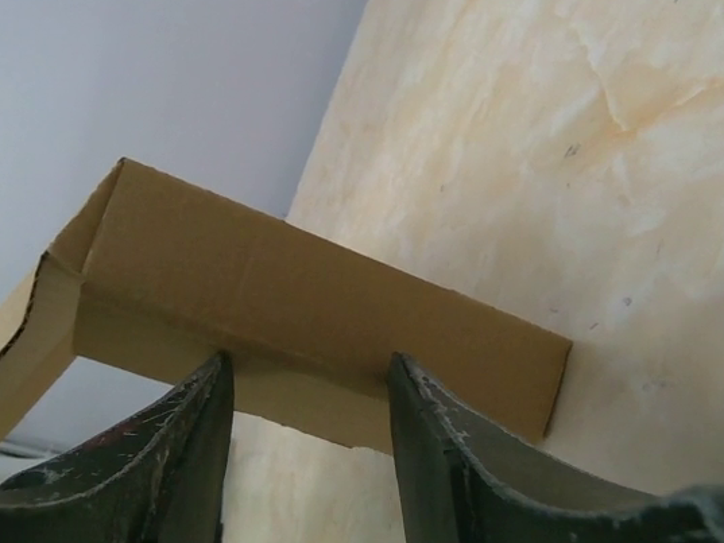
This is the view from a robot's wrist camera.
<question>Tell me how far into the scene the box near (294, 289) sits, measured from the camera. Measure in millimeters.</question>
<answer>144</answer>
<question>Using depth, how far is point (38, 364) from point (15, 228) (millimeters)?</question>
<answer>717</answer>
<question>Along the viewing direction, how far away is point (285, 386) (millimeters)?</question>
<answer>155</answer>
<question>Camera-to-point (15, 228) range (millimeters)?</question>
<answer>760</answer>
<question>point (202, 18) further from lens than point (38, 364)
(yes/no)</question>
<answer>Yes</answer>
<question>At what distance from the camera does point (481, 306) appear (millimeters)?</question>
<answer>162</answer>
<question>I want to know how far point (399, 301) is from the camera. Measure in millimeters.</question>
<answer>153</answer>
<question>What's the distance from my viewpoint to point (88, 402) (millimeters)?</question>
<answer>882</answer>
